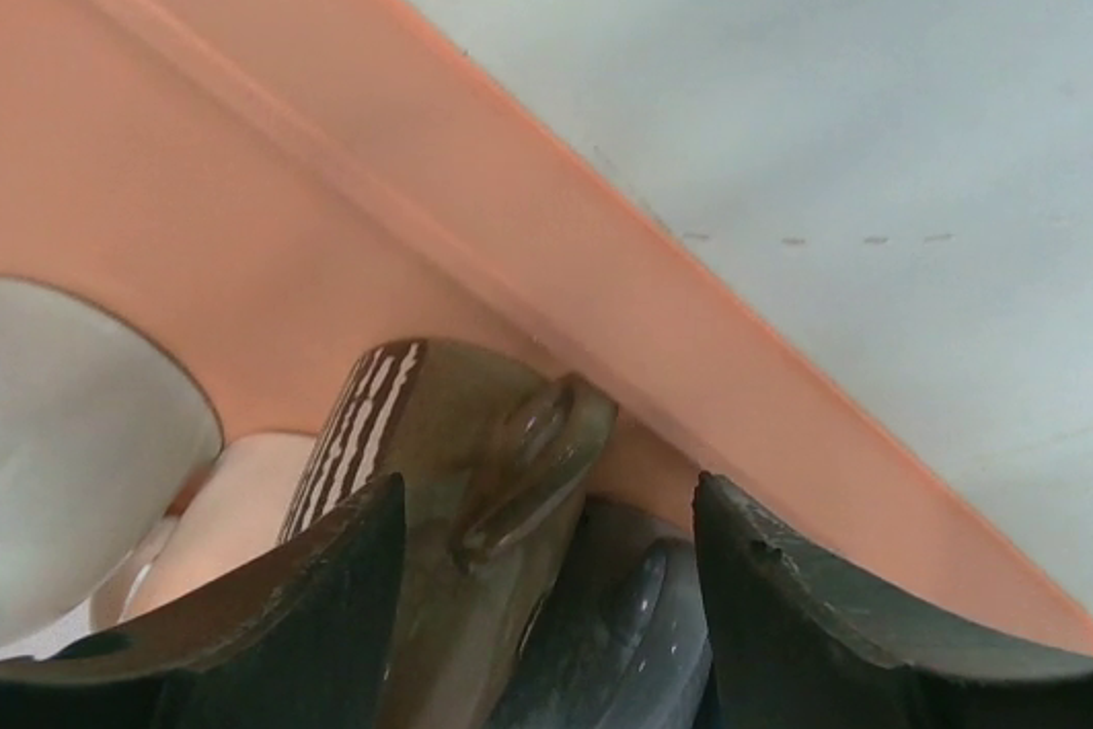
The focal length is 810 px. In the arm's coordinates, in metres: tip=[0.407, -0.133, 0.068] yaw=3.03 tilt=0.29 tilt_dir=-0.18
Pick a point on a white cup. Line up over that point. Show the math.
White cup: pixel (17, 446)
Where the gripper would land: (569, 430)
Gap right in the picture ≈ -0.130 m
Gap up in the picture ≈ -0.026 m
Picture right, in the arm's axes = (cos(yaw), sin(yaw)) = (cos(3.03), sin(3.03)) = (-0.994, 0.111)
Picture up, in the arm's axes = (-sin(yaw), cos(yaw)) = (-0.111, -0.994)
Move = gap right × picture right + gap up × picture up = -0.130 × (-0.994, 0.111) + (-0.026) × (-0.111, -0.994) = (0.132, 0.011) m
Goal = tip + move = (0.407, -0.133) + (0.132, 0.011) = (0.539, -0.122) m
Length of the move = √(0.132² + 0.011²) = 0.132 m
Lined up to begin with (within 0.02 m)? 0.132 ≥ 0.02, so no
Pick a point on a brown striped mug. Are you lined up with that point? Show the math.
Brown striped mug: pixel (450, 446)
Where the gripper would land: (569, 430)
Gap right in the picture ≈ -0.023 m
Gap up in the picture ≈ -0.008 m
Picture right, in the arm's axes = (cos(yaw), sin(yaw)) = (cos(3.03), sin(3.03)) = (-0.994, 0.111)
Picture up, in the arm's axes = (-sin(yaw), cos(yaw)) = (-0.111, -0.994)
Move = gap right × picture right + gap up × picture up = -0.023 × (-0.994, 0.111) + (-0.008) × (-0.111, -0.994) = (0.024, 0.005) m
Goal = tip + move = (0.407, -0.133) + (0.024, 0.005) = (0.431, -0.128) m
Length of the move = √(0.024² + 0.005²) = 0.025 m
Lined up (within 0.02 m)? 0.025 ≥ 0.02, so no
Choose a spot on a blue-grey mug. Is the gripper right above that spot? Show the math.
Blue-grey mug: pixel (594, 711)
Where the gripper would land: (569, 430)
Gap right in the picture ≈ 0.015 m
Gap up in the picture ≈ -0.061 m
Picture right, in the arm's axes = (cos(yaw), sin(yaw)) = (cos(3.03), sin(3.03)) = (-0.994, 0.111)
Picture up, in the arm's axes = (-sin(yaw), cos(yaw)) = (-0.111, -0.994)
Move = gap right × picture right + gap up × picture up = 0.015 × (-0.994, 0.111) + (-0.061) × (-0.111, -0.994) = (-0.008, 0.062) m
Goal = tip + move = (0.407, -0.133) + (-0.008, 0.062) = (0.399, -0.071) m
Length of the move = √((-0.008)² + 0.062²) = 0.063 m
Lined up (within 0.02 m)? 0.063 ≥ 0.02, so no
